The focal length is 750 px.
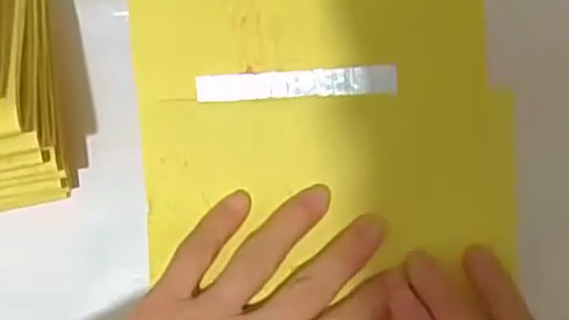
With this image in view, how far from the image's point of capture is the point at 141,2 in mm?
331

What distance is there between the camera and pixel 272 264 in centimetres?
31.5

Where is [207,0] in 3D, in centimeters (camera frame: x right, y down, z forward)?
(-3.4, -6.9, 33.4)

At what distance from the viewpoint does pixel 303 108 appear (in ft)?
1.115

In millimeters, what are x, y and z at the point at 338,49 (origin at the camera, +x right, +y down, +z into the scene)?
(23, -48, 340)

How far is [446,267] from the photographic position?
0.319 metres

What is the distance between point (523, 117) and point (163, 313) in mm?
273

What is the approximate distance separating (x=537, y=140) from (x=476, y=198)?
0.158 meters

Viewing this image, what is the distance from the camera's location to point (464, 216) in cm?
32.6

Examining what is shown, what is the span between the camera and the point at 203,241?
315 millimetres

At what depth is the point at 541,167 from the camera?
0.466m

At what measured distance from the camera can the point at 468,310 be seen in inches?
12.26

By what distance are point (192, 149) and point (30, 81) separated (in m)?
0.100

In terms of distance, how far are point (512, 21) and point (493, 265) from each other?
20.5 centimetres

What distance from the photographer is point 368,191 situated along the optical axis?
0.333 m

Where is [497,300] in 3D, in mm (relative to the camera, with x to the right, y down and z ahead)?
(89, 60, 314)
